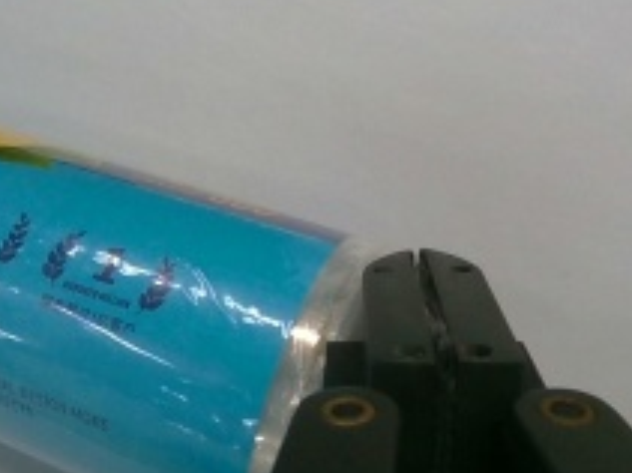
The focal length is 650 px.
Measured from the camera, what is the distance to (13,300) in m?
0.126

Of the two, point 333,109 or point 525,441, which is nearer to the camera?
point 525,441

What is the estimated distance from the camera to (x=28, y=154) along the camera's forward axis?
14.5cm

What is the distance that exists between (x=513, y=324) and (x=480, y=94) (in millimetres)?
71

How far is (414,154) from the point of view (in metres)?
0.184

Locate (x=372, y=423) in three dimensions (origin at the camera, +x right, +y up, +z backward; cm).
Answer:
(0.6, -2.0, -6.9)

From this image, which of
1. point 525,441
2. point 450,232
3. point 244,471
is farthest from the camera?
point 450,232

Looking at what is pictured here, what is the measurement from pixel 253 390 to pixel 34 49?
0.175 meters

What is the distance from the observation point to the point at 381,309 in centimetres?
9.1

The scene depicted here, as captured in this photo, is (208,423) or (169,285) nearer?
(208,423)

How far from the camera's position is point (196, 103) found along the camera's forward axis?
0.202 metres

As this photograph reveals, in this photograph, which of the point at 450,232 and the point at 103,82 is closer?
the point at 450,232

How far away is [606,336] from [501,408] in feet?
0.300

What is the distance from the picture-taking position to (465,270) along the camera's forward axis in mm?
112

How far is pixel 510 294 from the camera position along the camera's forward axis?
16.1 cm

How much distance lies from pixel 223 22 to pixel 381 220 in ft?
0.295

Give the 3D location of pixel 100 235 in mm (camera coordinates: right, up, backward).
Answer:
(-41, 0, -129)

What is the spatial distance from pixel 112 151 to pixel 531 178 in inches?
4.78

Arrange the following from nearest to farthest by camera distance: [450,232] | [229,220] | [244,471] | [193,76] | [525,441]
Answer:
[525,441]
[244,471]
[229,220]
[450,232]
[193,76]

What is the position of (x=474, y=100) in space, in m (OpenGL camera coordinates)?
(0.047, 0.040, -0.189)

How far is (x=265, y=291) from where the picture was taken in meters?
0.096

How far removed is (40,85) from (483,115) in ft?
0.453

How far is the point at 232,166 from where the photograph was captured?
18.9 cm
